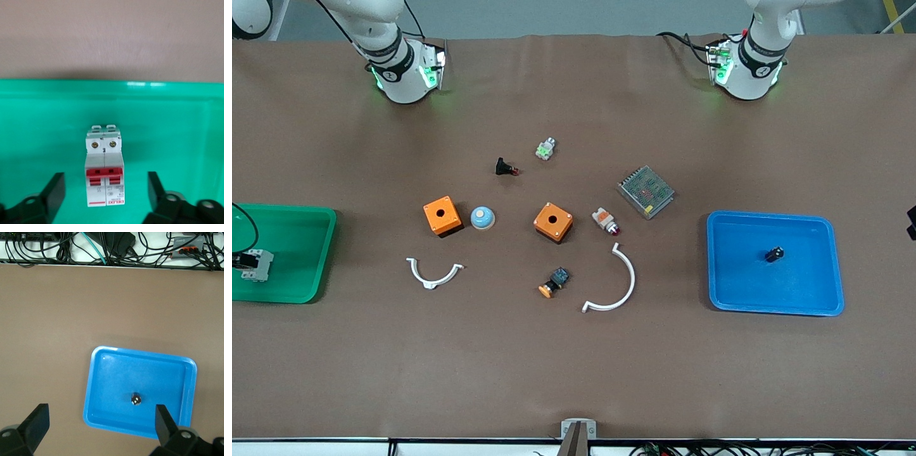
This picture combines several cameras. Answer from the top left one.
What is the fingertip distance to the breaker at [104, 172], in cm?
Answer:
0.7 centimetres
